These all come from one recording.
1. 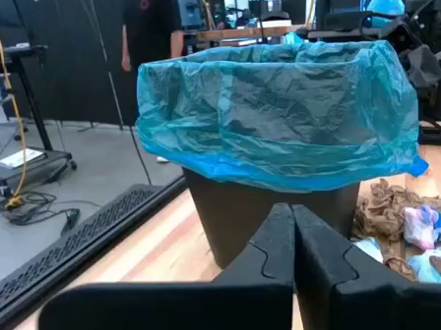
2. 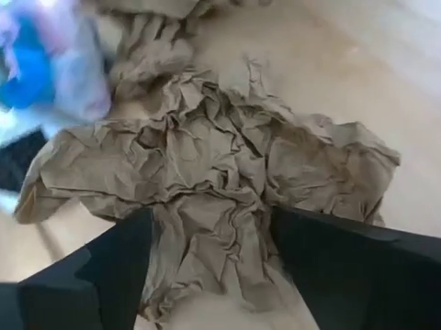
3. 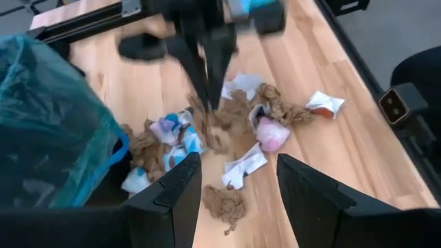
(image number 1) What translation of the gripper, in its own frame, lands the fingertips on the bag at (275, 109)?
Looks like 0.2 in left, 0.7 in up and 4.5 in forward.
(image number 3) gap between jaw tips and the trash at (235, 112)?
11.1 in.
